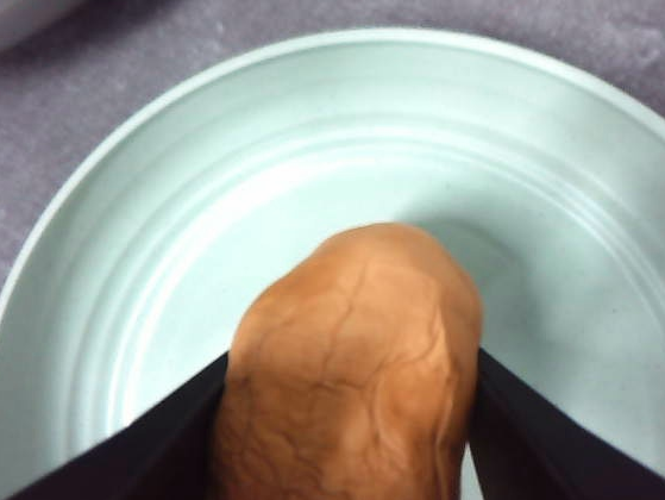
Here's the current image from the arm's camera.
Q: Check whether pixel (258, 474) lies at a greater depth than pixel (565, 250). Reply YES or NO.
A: NO
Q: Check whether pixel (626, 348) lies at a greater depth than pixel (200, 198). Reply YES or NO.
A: NO
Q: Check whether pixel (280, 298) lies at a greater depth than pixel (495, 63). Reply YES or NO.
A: NO
